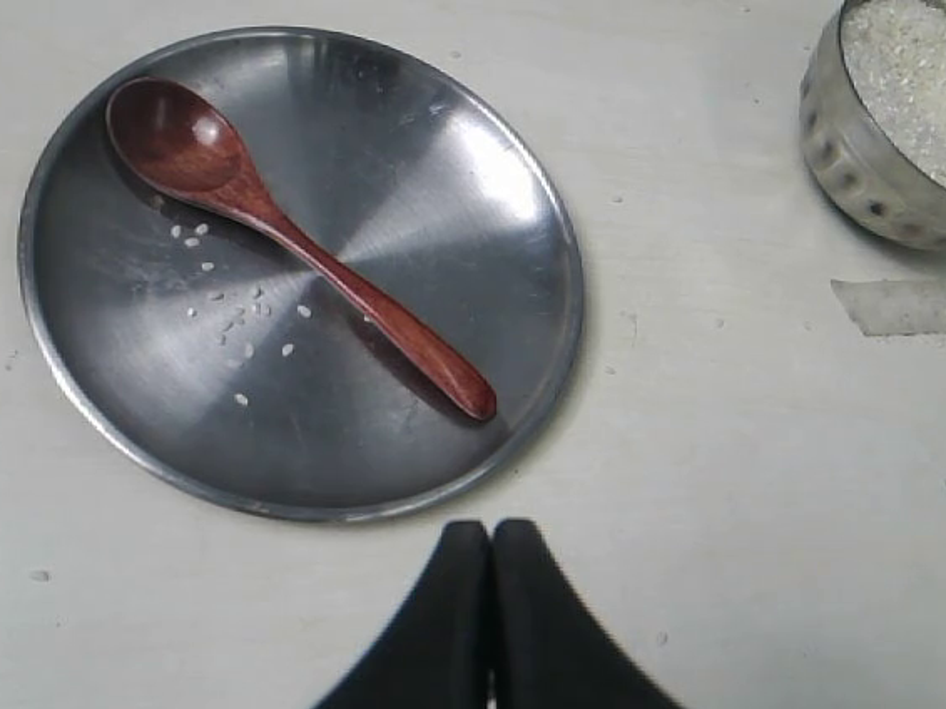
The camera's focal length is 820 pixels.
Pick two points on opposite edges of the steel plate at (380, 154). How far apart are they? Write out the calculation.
Real size ~ 19.8 cm
Edges: (22, 274), (580, 274)
Size in the image = 580 - 22 = 558 px
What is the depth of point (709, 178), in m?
0.39
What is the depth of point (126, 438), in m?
0.26
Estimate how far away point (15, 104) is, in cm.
30.3
